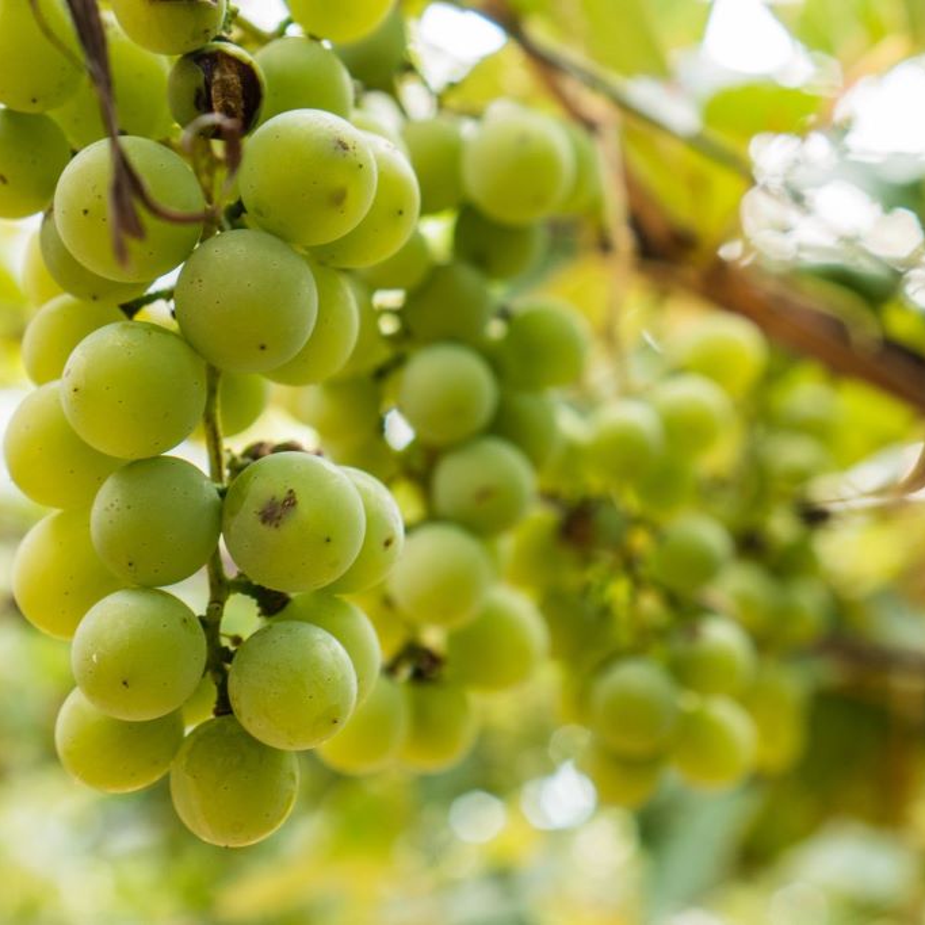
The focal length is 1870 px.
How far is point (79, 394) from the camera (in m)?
0.22
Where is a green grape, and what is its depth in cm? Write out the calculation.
Position in the image: (96, 211)
Edge pixels: (54, 201), (199, 224)
Apparent span = √((199 - 54)² + (224 - 201)²) = 147 px
Physical span ≈ 1.7 cm
Distance from the camera = focal length × physical span / apparent span = 1870 × 1.7 / 147 = 21.6 cm
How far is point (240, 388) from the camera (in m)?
0.25
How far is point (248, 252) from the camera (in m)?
0.22
